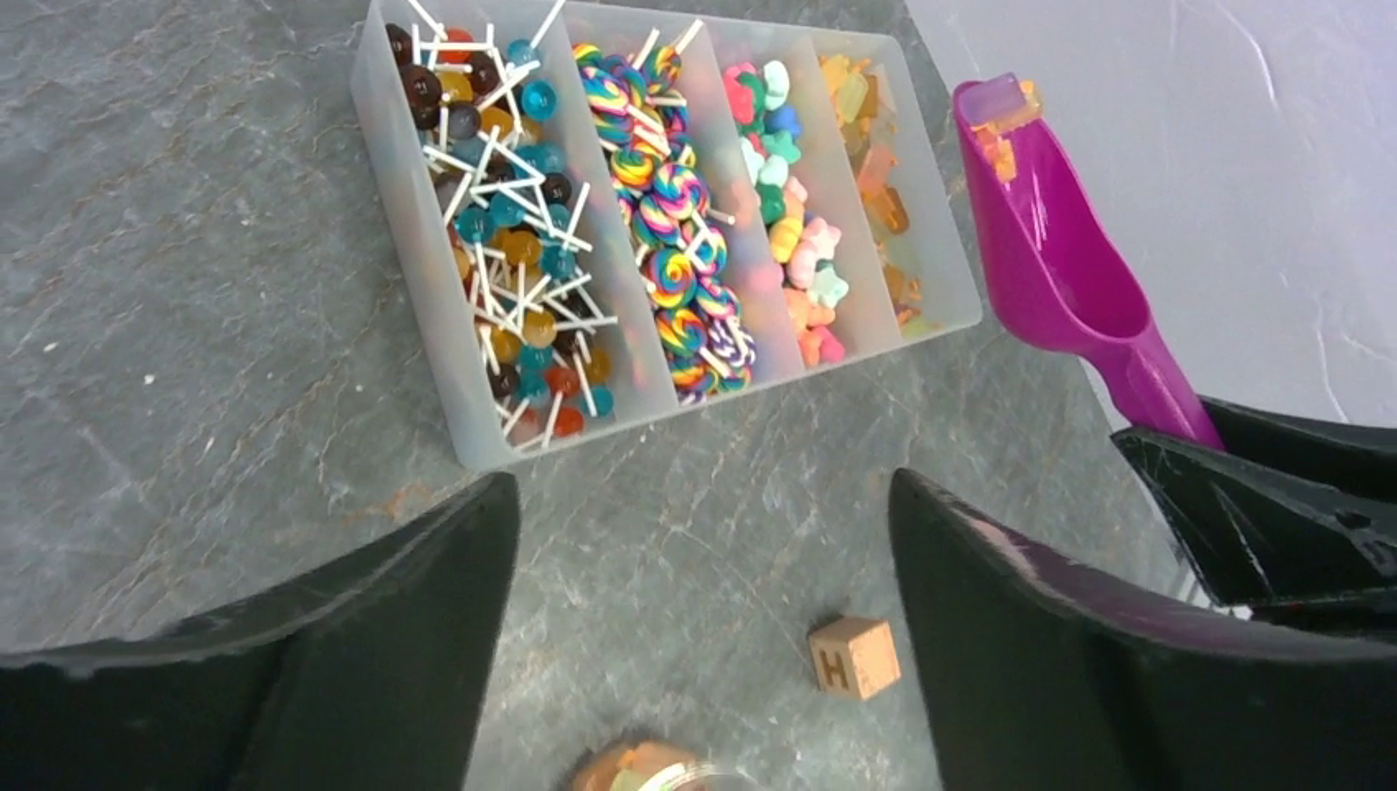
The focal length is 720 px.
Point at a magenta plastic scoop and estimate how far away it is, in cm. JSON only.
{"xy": [1089, 313], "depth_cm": 30.0}
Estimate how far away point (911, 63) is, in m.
0.51
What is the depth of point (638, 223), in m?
0.31
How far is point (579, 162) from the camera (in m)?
0.29
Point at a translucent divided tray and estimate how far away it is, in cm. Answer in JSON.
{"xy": [730, 42], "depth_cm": 34.4}
